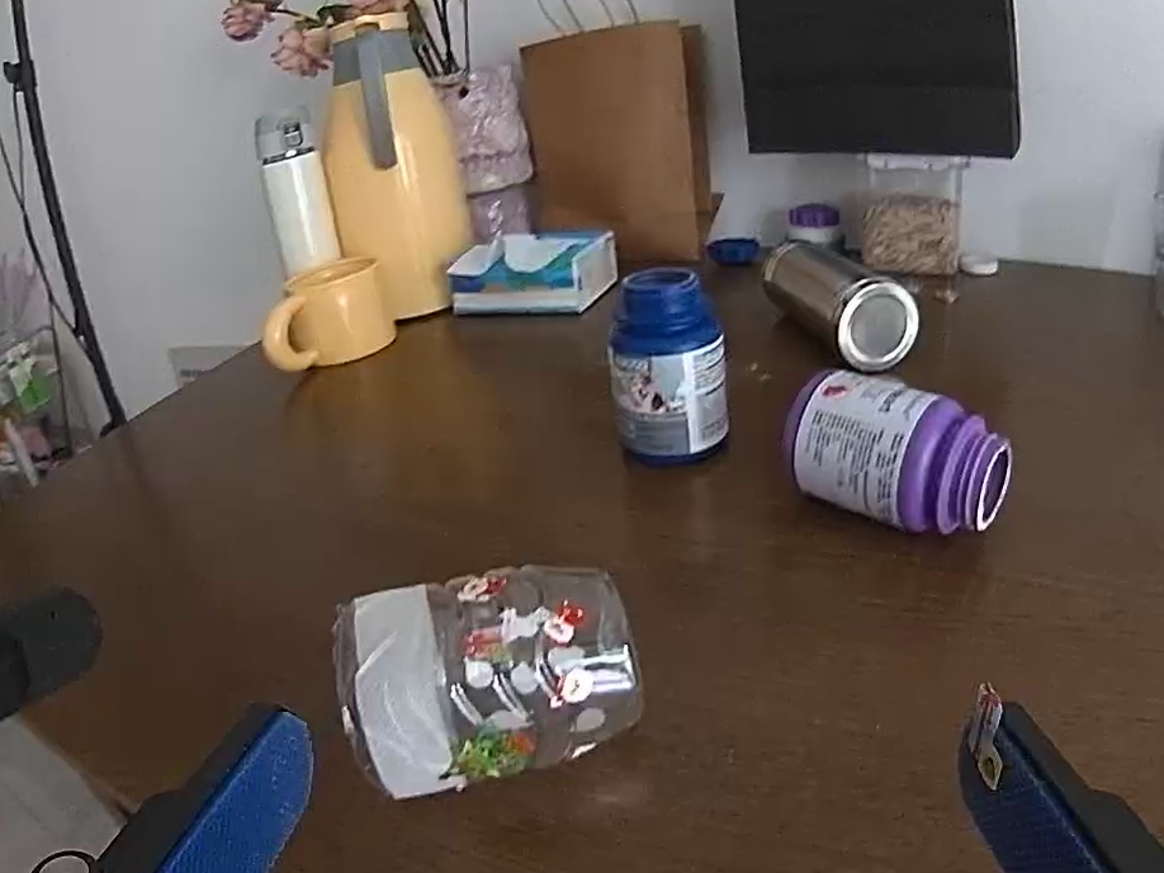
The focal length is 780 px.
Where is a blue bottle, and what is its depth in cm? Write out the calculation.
Position in the image: (668, 368)
Edge pixels: (662, 268), (674, 465)
Size in pixels = √((674 − 662)² + (465 − 268)²) = 197 px
Physical size ≈ 10.6 cm
Depth = focal length × physical size / size in pixels = 780 × 10.6 / 197 = 42.0 cm
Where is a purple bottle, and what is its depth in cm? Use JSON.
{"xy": [897, 451], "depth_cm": 32.3}
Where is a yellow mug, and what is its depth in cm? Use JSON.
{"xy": [329, 315], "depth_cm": 62.9}
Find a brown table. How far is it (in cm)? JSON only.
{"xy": [903, 759], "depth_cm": 24.2}
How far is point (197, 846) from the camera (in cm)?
7.3
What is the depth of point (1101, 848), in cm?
6.9
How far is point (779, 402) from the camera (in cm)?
48.6
